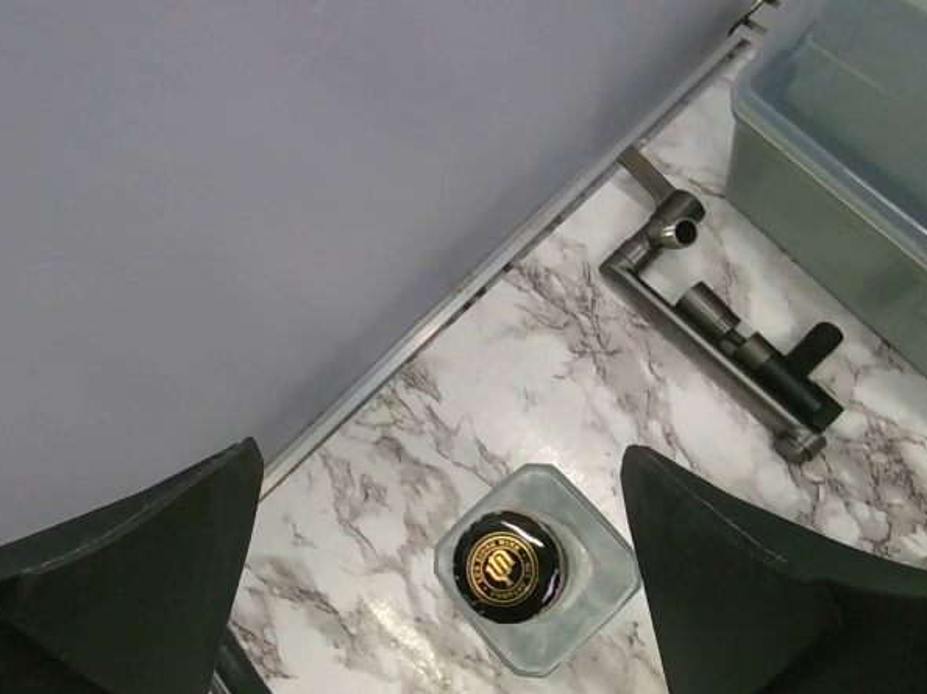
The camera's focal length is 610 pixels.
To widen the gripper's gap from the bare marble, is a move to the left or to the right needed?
left

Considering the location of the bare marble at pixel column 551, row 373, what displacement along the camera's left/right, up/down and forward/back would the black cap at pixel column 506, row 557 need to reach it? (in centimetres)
5.2 to the right, 5.1 up, 30.0 forward

